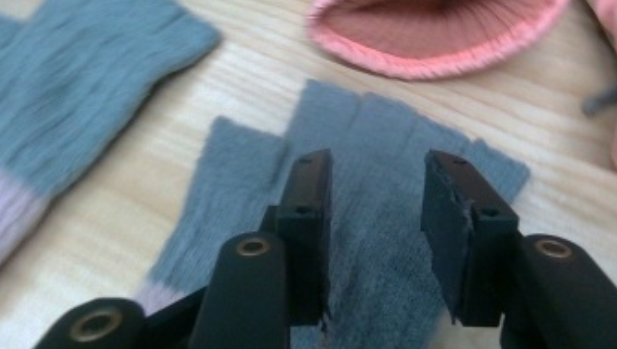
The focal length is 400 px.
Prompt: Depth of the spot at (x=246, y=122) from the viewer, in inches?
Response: 6.8 inches.

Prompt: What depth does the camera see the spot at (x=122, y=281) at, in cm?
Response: Estimated at 15.0 centimetres.

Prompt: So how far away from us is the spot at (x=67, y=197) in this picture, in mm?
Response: Roughly 166 millimetres.

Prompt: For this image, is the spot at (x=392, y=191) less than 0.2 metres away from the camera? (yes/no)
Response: Yes.

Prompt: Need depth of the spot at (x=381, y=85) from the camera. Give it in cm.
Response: 17.5 centimetres or so.

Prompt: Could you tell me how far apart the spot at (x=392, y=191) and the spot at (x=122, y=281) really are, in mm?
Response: Just about 103 millimetres.

